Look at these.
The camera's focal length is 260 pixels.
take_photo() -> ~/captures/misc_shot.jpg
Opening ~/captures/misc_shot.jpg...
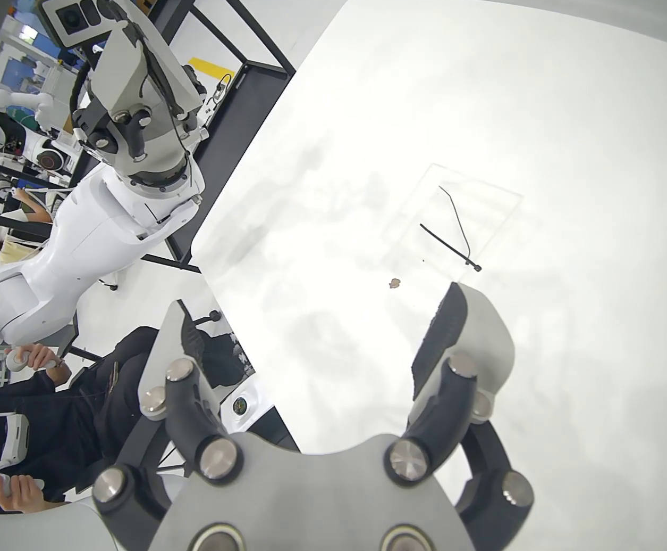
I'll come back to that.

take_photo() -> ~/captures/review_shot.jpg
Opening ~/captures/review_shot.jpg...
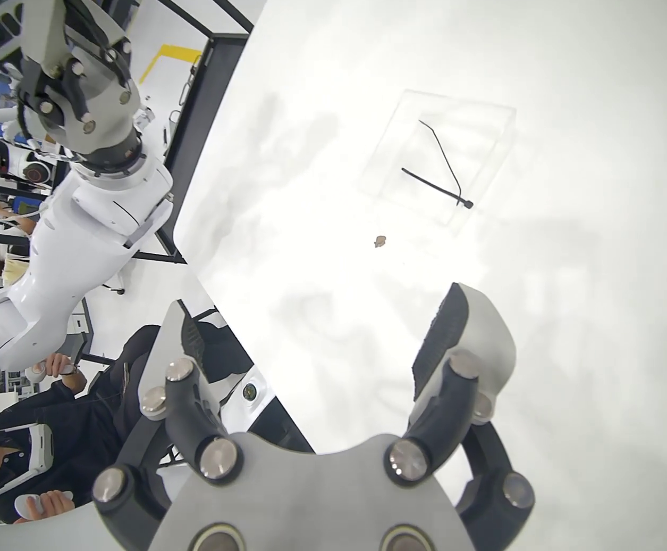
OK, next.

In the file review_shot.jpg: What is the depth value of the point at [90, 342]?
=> Close to 2.406 metres.
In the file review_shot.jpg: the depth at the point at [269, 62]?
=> 0.403 metres, roughly.
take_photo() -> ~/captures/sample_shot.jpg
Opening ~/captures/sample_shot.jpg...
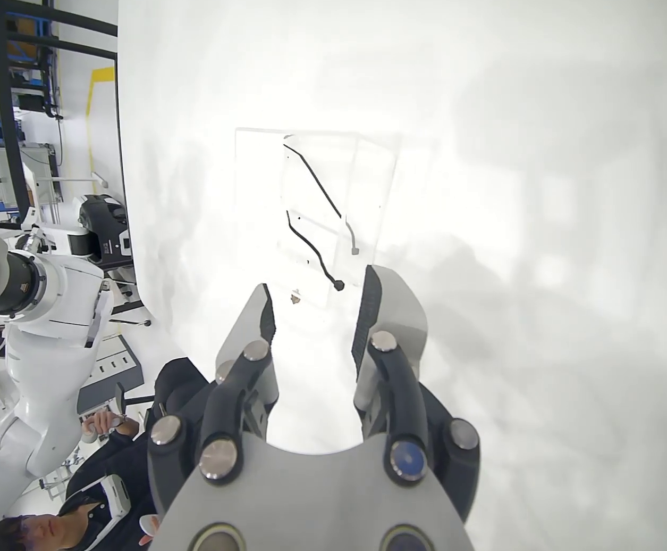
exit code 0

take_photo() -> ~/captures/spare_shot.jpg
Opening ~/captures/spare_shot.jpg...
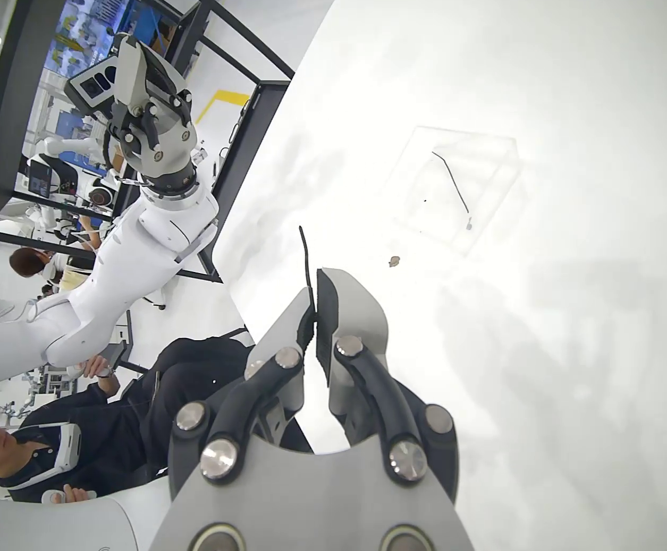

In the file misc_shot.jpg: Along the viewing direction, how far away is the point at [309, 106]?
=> 0.449 metres, roughly.
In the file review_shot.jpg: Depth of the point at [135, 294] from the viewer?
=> It's about 2.038 metres away.
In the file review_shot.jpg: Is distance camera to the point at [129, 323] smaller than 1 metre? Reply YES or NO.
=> NO.
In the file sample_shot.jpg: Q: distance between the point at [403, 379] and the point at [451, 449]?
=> approx 0.019 metres
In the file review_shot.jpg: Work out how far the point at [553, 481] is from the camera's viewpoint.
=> About 0.181 metres from the camera.
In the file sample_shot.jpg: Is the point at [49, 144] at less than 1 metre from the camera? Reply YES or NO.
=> NO.
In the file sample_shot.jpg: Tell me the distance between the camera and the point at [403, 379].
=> It's 0.074 metres away.
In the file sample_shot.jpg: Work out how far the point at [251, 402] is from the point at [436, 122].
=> ~0.148 metres
